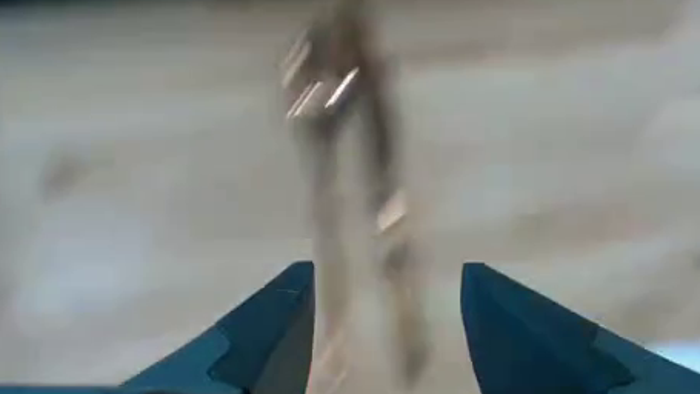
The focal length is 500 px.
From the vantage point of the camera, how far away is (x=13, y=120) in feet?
0.85

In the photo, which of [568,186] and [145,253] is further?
[568,186]

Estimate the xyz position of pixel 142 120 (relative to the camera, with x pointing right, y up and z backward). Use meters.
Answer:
(-0.114, 0.042, -0.272)

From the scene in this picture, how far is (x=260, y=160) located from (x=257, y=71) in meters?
0.05

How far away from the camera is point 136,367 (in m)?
0.27

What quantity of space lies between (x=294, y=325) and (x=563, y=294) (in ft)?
0.95

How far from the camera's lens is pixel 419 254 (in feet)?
1.00

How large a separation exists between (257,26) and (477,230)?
18.0 cm

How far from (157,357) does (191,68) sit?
0.16 m

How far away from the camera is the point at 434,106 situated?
1.007 ft

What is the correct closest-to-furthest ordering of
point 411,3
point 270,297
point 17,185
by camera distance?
point 270,297
point 17,185
point 411,3

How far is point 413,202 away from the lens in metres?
0.30

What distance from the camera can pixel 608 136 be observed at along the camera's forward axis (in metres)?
0.33

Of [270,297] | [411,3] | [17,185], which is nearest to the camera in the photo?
[270,297]

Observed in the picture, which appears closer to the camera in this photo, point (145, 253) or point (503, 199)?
point (145, 253)

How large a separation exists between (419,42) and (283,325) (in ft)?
0.85

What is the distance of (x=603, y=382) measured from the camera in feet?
0.20

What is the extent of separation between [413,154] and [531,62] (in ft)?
0.33

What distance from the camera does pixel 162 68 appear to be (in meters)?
0.27

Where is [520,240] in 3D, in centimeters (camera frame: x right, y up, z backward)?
(10.9, -2.8, -32.0)

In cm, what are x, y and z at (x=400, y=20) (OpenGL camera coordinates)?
(3.1, 10.6, -30.2)

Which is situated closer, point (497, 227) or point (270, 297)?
point (270, 297)

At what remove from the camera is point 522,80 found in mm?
319
